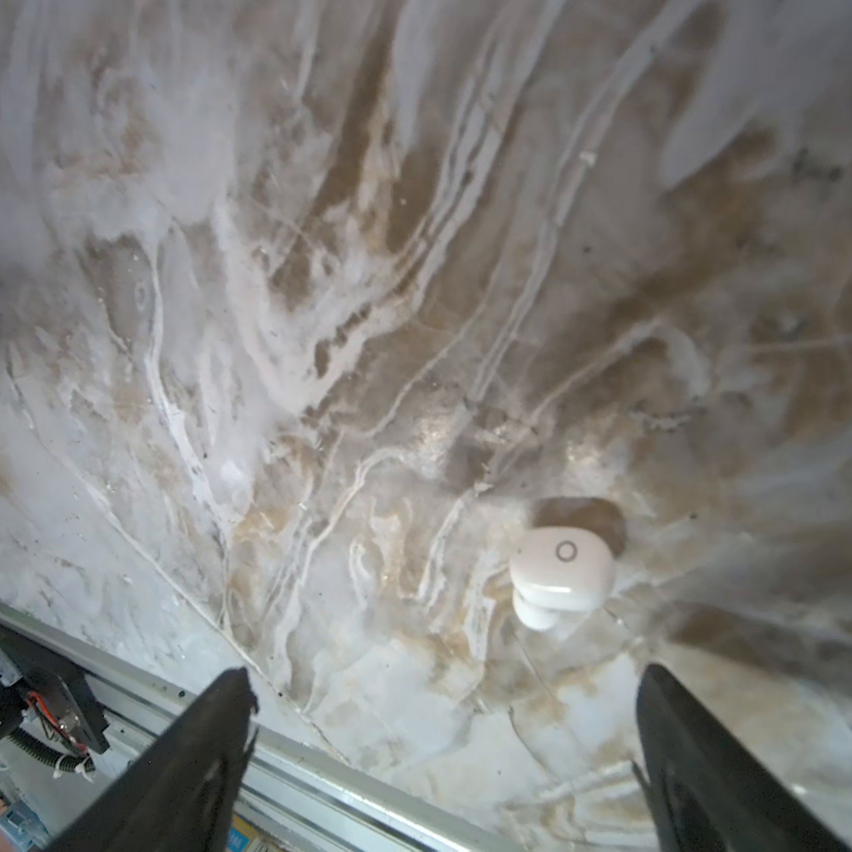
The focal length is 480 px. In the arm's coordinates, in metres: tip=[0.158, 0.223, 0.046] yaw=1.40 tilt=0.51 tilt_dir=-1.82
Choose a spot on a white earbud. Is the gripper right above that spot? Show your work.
White earbud: pixel (563, 577)
Going straight down, the gripper lands at: (502, 584)
Error right in the image: about 0.016 m
Error up in the image: about 0.014 m
Image right, in the arm's axes = (cos(yaw), sin(yaw)) = (cos(1.40), sin(1.40)) = (0.170, 0.985)
Image up, in the arm's axes = (-sin(yaw), cos(yaw)) = (-0.985, 0.170)
Move = error right * image right + error up * image up = 0.016 * (0.170, 0.985) + 0.014 * (-0.985, 0.170) = (-0.011, 0.018) m
Target = tip + move = (0.158, 0.223) + (-0.011, 0.018) = (0.147, 0.241) m
Length of the move = sqrt((-0.011)^2 + 0.018^2) = 0.021 m
Lined up (within 0.02 m)? 0.021 >= 0.02, so no
